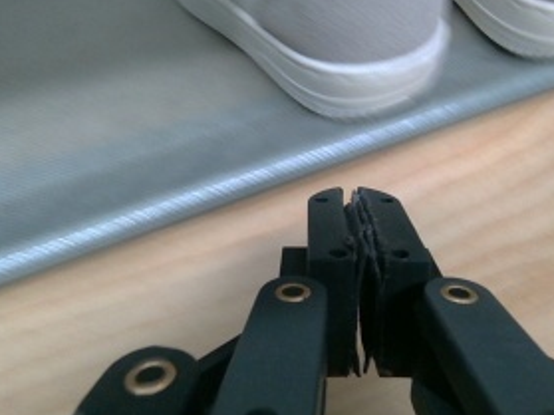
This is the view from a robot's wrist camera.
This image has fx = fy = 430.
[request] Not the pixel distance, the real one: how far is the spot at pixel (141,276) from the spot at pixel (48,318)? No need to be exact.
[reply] 1 inch
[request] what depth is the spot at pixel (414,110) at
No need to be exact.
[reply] 6 inches
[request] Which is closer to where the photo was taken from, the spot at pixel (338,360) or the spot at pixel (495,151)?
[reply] the spot at pixel (338,360)
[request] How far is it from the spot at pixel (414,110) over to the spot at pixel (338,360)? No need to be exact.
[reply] 4 inches
